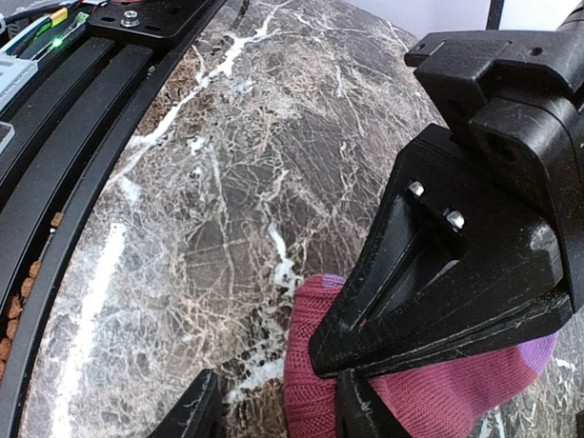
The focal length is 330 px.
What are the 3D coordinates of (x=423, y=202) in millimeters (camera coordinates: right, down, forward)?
(38, -5, 88)

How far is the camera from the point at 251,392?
10.4 cm

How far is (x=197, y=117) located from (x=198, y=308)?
0.100 m

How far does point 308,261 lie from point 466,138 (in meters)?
0.085

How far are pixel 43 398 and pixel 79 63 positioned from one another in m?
0.180

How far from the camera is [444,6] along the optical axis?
0.377 meters

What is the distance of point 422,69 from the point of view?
0.247ft

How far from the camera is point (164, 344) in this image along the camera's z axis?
0.103 m

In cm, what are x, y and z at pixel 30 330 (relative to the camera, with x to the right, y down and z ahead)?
(-9.2, 4.0, 8.4)

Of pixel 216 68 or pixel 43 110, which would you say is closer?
pixel 43 110

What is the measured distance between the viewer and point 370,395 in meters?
0.075

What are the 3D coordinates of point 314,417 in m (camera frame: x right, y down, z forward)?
(0.008, 0.067, 0.096)

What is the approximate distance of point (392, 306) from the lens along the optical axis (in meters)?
0.099

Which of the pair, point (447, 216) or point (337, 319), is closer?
point (447, 216)

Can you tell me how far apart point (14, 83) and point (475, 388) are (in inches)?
11.21

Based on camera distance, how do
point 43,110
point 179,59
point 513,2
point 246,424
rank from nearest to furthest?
point 246,424 < point 43,110 < point 179,59 < point 513,2

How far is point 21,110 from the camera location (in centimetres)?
12.3

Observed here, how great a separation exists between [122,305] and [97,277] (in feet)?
0.048

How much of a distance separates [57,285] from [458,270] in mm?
129

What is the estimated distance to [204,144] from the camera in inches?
6.07

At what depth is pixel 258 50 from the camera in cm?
21.7

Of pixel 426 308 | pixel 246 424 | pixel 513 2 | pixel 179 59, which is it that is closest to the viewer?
pixel 426 308

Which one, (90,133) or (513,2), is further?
(513,2)
